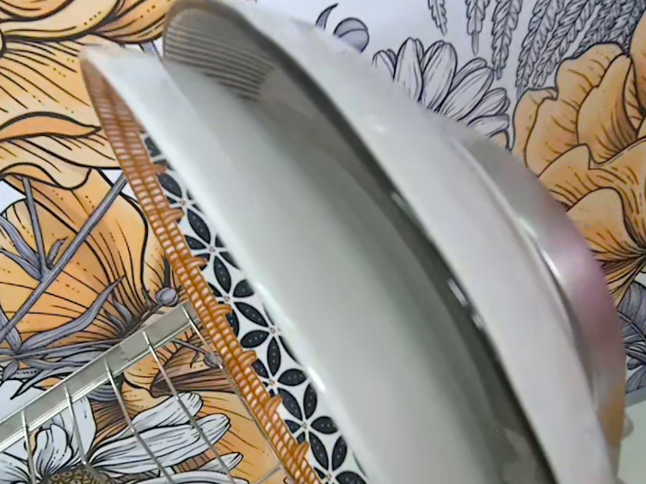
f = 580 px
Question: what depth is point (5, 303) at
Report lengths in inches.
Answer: 14.8 in.

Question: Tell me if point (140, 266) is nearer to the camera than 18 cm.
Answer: No.

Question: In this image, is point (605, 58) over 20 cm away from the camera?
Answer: Yes.

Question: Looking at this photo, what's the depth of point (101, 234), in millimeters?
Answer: 369 mm.

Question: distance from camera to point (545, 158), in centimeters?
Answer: 41.3 cm.

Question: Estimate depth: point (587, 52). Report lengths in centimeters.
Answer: 38.3 cm.

